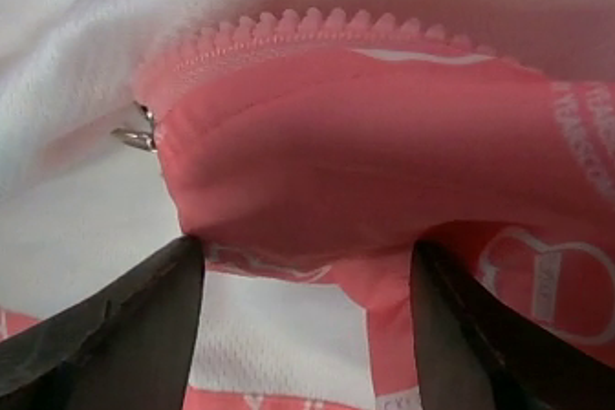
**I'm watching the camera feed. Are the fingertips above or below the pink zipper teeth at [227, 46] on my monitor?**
Below.

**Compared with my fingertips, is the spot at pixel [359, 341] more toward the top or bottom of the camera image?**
Bottom.

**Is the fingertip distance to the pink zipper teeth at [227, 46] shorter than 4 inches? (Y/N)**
Y.

